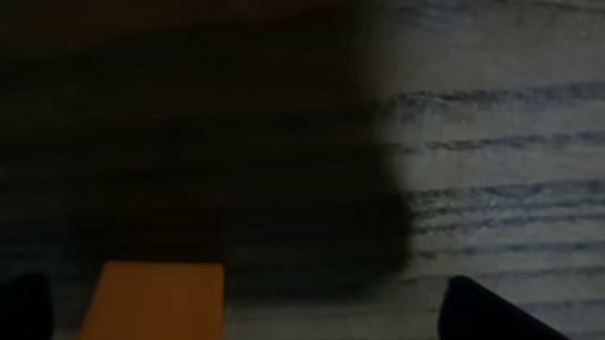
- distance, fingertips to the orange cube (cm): 1.8
